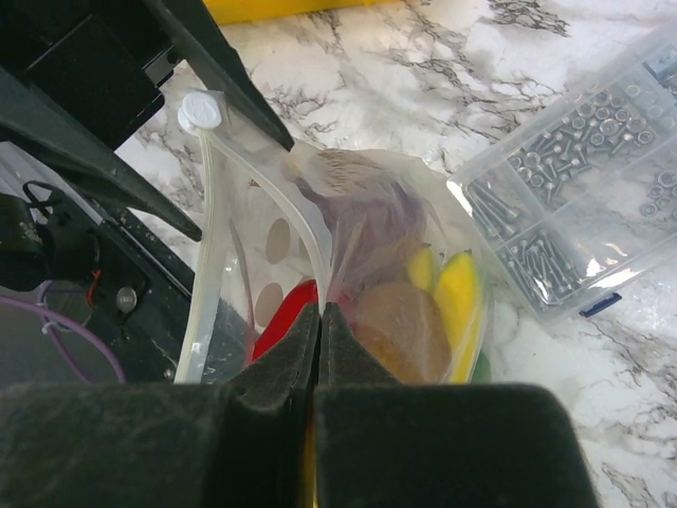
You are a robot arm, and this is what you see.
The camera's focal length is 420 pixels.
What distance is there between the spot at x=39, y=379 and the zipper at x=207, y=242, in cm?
around 50.6 centimeters
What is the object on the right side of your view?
A clear plastic case of screws and nuts
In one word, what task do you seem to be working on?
Bagging
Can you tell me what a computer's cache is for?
A cache keeps recently or often used data close at hand so it can be reached faster.
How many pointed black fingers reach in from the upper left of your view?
Two pointed black fingers reach in from the upper left.
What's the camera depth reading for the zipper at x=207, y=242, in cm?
around 17.9 centimeters
